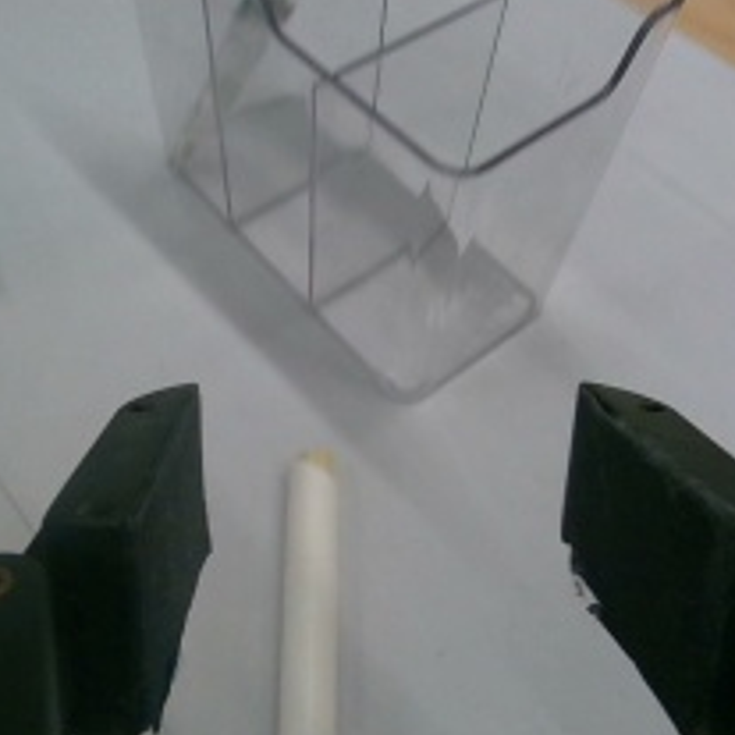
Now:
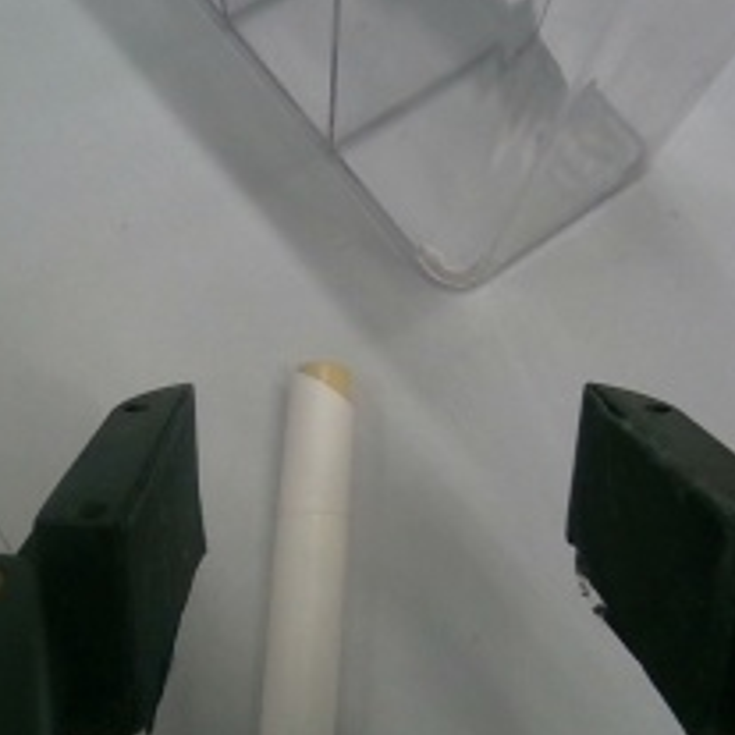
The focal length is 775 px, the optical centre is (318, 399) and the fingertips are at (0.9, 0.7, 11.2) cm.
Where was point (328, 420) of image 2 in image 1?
[319, 491]
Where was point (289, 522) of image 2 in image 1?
[293, 568]
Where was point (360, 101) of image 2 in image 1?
[331, 274]
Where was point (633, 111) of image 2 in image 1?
[521, 271]
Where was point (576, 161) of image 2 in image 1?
[485, 306]
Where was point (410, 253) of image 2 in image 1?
[373, 378]
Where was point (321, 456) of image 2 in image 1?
[316, 516]
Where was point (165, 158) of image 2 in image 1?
[190, 319]
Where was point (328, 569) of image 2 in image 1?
[325, 603]
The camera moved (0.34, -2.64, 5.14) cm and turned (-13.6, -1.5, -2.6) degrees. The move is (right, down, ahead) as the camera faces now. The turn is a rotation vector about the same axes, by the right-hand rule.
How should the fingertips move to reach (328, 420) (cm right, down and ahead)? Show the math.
Match in image 1: (319, 491)
Lens distortion: small
Without the rotation = (319, 491) rotated by (13.6, 1.5, 2.6) degrees = (339, 307)
Parallax in y = 307 − 420 = -113 px
Pixels from centre = 307 − 399 = -92 px
Depth = (focal length × move down − pixels from centre × move ahead) / parallax = (775 × (-2.64) − (-92) × 5.14) / (-113) = (-2046 − (-472.88)) / (-113) = -1573.12 / (-113) = 13.9 cm
Right of the camera = (x − centre x) × depth / focal length = (328 − 318) × 13.9 / 775 = 0.2 cm
Down from the camera = (y − centre y) × depth / focal length = (420 − 399) × 13.9 / 775 = 0.4 cm
Offset = (right, down, depth) − fingertips = (0.2, 0.4, 13.9) − (0.9, 0.7, 11.2) = (-0.7, -0.3, 2.7) cm
Would the fingertips close on that exact spot? no
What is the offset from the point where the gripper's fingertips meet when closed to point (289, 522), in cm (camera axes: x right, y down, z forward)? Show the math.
Match in image 1: (293, 568)
Lens distortion: small
Without the rotation = (293, 568) rotated by (13.6, 1.5, 2.6) degrees = (310, 381)
Parallax in y = 381 − 522 = -141 px
Pixels from centre = 381 − 399 = -18 px
Depth = (focal length × move down − pixels from centre × move ahead) / parallax = (775 × (-2.64) − (-18) × 5.14) / (-141) = (-2046 − (-92.52)) / (-141) = -1953.48 / (-141) = 13.9 cm
Right of the camera = (x − centre x) × depth / focal length = (289 − 318) × 13.9 / 775 = -0.5 cm
Down from the camera = (y − centre y) × depth / focal length = (522 − 399) × 13.9 / 775 = 2.2 cm
Offset = (right, down, depth) − fingertips = (-0.5, 2.2, 13.9) − (0.9, 0.7, 11.2) = (-1.4, 1.5, 2.7) cm
Would the fingertips close on that exact spot? no
